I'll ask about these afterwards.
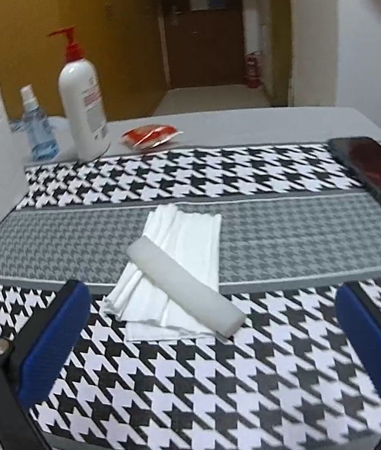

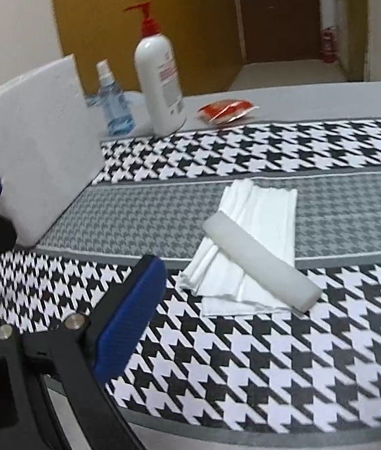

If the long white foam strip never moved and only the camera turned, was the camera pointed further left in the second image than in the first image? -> Yes
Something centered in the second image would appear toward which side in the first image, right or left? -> Left
